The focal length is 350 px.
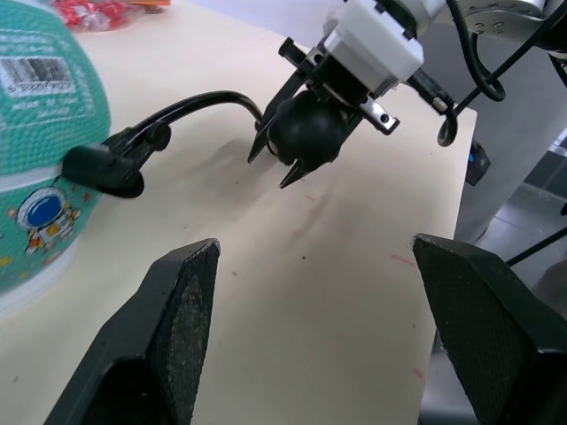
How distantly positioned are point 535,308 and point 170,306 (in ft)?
0.21

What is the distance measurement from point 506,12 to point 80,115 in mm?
303

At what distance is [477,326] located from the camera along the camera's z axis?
70mm

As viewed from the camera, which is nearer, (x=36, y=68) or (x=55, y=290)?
(x=36, y=68)

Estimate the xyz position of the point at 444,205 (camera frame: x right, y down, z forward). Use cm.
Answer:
(16.1, -0.5, 34.8)

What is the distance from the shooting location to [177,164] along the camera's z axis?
298 millimetres

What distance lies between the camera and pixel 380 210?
31.7 cm

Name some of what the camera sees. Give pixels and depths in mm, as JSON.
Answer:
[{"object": "black end fitting", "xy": [101, 168], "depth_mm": 144}]

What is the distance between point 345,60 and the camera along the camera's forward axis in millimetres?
163

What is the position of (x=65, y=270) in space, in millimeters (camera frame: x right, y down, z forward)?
(-123, 34, 198)

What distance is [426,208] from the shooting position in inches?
13.30

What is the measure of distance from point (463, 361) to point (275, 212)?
0.695 feet

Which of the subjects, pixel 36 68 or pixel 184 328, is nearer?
pixel 184 328

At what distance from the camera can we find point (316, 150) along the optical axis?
19.5 centimetres

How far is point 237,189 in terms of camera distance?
0.956 ft

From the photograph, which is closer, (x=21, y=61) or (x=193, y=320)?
(x=193, y=320)

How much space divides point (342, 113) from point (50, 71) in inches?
5.53

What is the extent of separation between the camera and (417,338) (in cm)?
21.6
